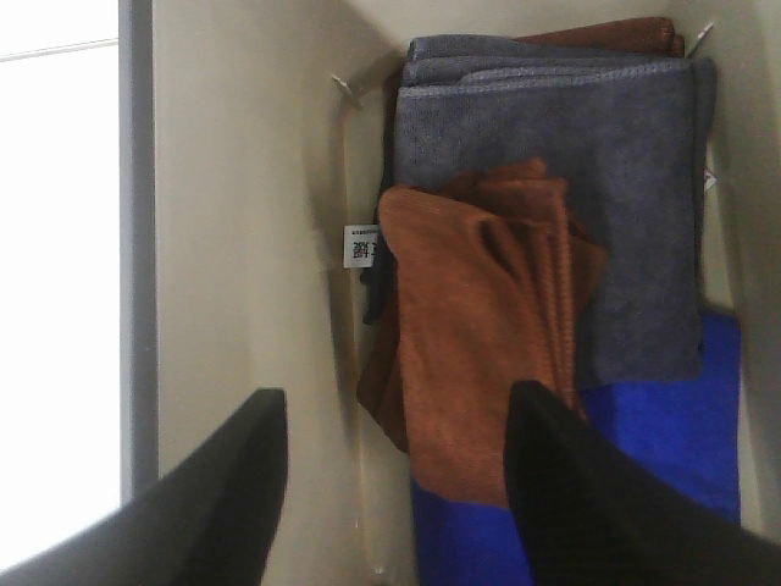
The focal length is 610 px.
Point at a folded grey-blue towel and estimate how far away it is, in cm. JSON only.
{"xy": [610, 158], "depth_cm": 31.5}
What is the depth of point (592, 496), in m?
0.079
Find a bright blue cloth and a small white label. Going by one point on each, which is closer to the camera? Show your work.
Bright blue cloth: at (659, 451), depth ≈ 30.8 cm
Small white label: at (358, 248), depth ≈ 36.4 cm
Compare the depths: 30.8 < 36.4
Answer: bright blue cloth
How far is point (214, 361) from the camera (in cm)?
22.0
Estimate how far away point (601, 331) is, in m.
0.307
